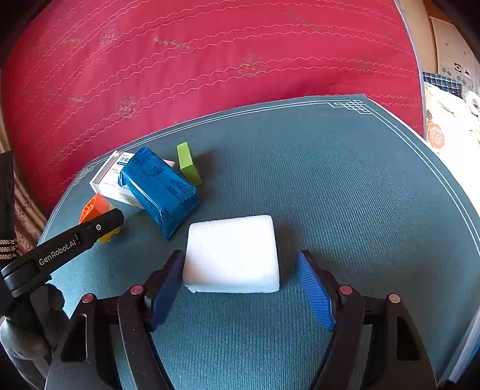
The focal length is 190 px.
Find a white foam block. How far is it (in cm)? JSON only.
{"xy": [232, 253], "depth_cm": 10.7}
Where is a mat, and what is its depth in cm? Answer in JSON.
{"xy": [360, 195], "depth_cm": 14.4}
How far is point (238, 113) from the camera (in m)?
0.321
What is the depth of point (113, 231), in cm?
15.5
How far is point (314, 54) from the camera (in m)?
0.300
